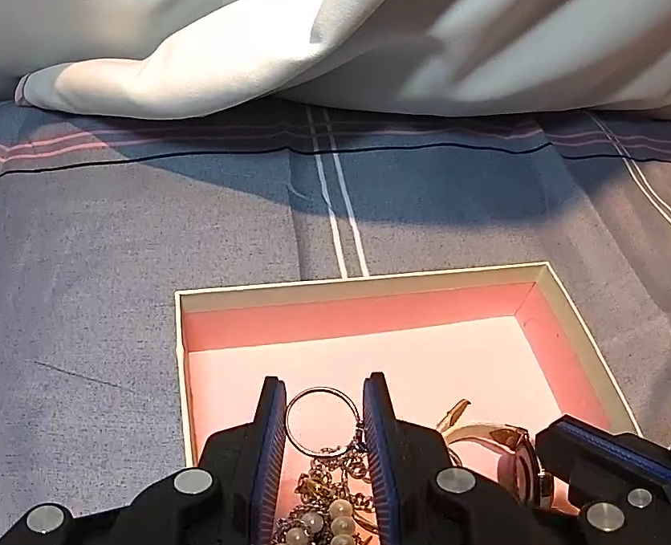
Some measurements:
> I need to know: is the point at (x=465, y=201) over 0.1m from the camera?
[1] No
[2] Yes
[2]
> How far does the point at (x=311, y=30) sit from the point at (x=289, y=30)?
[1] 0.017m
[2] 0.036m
[1]
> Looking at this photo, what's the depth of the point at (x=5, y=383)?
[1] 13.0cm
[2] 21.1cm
[2]
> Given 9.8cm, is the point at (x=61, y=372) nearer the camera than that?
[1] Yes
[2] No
[2]
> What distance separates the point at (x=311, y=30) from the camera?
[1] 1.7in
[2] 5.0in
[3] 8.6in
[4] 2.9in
[3]
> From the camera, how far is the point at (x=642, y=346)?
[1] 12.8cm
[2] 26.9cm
[2]
